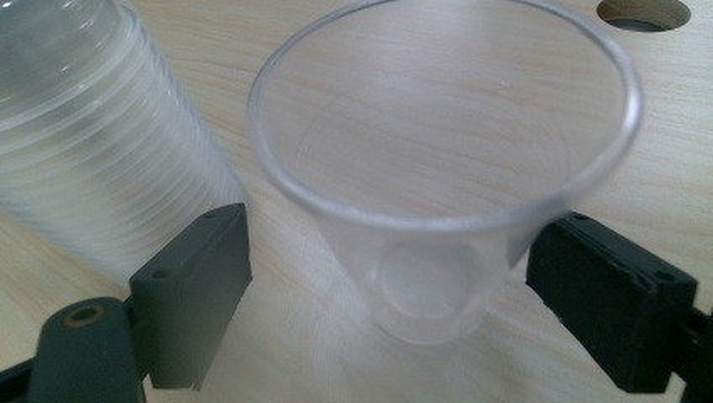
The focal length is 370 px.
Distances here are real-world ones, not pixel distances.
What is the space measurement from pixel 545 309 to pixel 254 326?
10.8 cm

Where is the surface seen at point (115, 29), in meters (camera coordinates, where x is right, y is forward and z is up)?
(-0.066, 0.100, 0.048)

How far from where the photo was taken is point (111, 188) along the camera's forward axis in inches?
4.36

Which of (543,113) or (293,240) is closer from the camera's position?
(293,240)

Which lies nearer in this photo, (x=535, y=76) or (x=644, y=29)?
(x=535, y=76)

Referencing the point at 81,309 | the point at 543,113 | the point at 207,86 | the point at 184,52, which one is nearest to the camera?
the point at 81,309

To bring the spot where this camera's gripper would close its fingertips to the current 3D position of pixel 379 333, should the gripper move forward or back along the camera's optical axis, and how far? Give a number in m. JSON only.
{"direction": "forward", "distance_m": 0.021}

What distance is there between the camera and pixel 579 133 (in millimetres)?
177

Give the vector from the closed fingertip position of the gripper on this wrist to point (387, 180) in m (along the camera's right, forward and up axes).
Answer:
(0.006, 0.064, 0.016)

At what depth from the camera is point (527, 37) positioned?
9.15 inches

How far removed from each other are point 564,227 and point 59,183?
13.3 centimetres

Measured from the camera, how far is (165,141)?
11.8 cm

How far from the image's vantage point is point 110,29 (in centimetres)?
9.9

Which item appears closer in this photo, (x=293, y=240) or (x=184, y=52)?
(x=293, y=240)

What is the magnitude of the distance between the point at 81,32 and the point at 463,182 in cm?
14.6

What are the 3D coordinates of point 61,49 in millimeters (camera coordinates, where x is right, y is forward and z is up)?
(-72, 89, 37)

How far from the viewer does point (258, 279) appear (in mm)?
153

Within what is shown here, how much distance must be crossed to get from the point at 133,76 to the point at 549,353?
15.6 cm

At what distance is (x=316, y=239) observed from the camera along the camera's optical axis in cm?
16.2

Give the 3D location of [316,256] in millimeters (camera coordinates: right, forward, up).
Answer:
(-17, 156, -23)

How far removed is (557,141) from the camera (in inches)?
6.93

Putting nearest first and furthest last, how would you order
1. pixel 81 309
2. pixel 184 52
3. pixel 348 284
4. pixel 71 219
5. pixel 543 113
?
pixel 81 309 → pixel 71 219 → pixel 348 284 → pixel 543 113 → pixel 184 52

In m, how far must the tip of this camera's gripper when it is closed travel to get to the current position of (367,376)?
0.055

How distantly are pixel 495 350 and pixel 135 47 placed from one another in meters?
0.148

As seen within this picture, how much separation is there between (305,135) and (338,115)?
2.3cm

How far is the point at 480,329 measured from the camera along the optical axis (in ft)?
0.422

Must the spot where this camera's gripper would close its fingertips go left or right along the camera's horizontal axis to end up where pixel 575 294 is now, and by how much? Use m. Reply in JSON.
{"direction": "right", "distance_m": 0.040}
